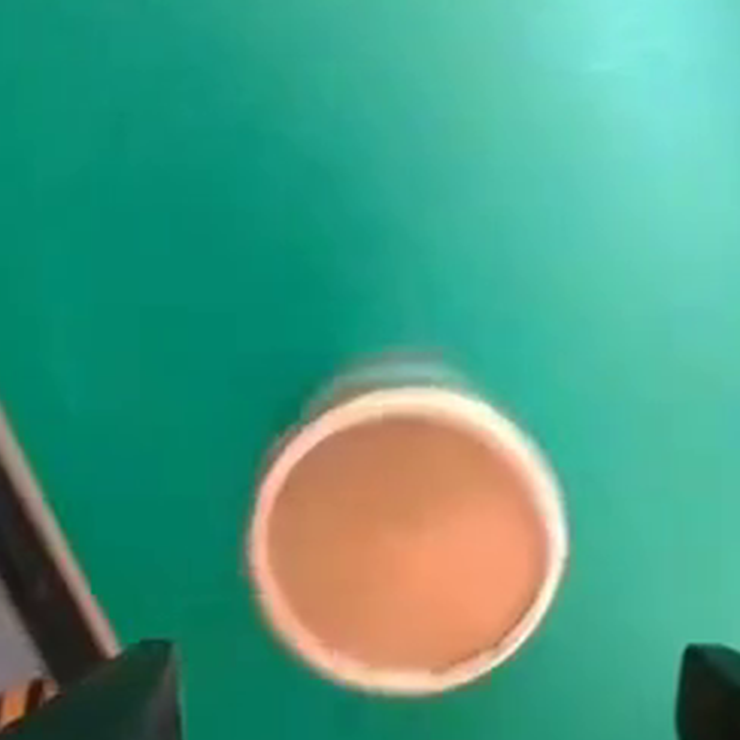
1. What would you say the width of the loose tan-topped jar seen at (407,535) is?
0.060 meters
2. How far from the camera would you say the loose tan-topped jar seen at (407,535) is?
0.186 meters
